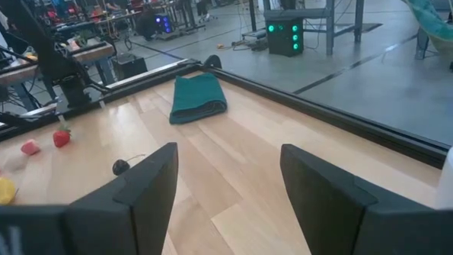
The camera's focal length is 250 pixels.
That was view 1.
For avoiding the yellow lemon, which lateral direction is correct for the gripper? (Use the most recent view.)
right
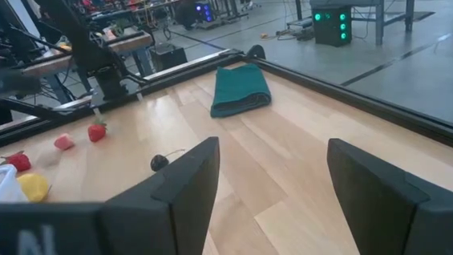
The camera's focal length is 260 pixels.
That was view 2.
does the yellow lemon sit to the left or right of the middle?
left
